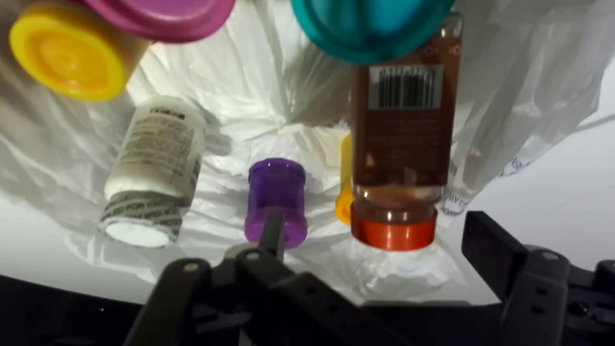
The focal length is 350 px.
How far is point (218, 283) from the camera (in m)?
0.110
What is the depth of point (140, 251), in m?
0.230
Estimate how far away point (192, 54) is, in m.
0.188
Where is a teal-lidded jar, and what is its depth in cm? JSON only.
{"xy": [375, 26], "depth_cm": 12.0}
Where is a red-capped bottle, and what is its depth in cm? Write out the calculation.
Location: (403, 139)
Edges: (351, 125), (451, 135)
Apparent size = sqrt((451 - 351)^2 + (135 - 125)^2) = 100 px
Actual size: about 4.4 cm
Depth = focal length * actual size / apparent size = 350 * 4.4 / 100 = 15.4 cm
